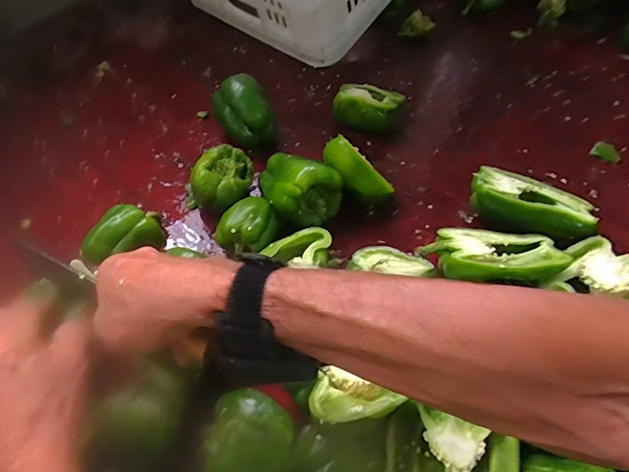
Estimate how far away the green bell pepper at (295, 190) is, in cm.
49.4
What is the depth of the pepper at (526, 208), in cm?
47.4
